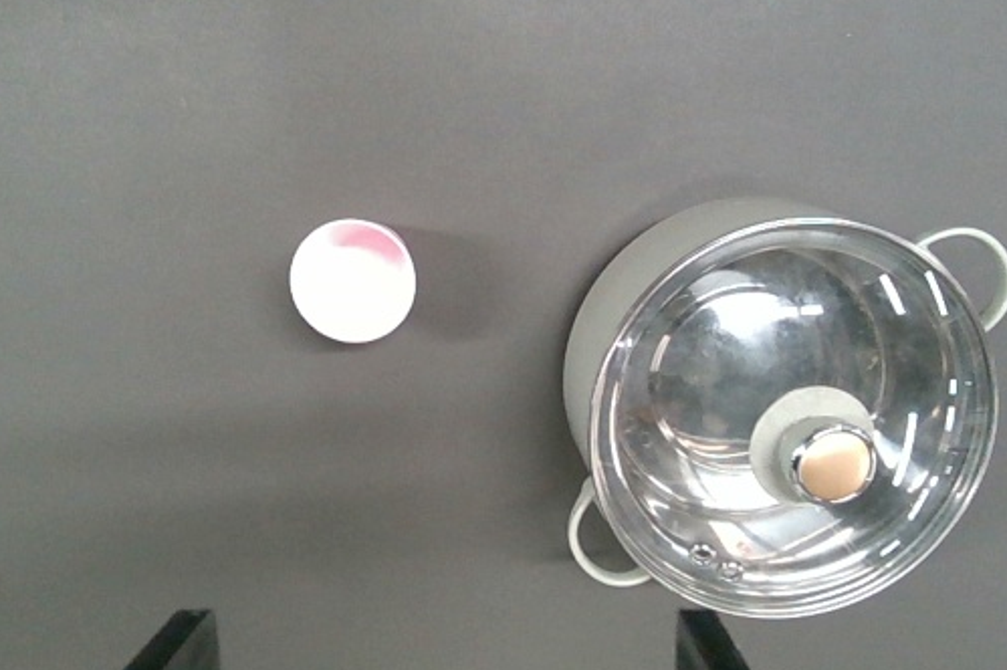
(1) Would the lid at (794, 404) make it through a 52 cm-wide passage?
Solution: yep
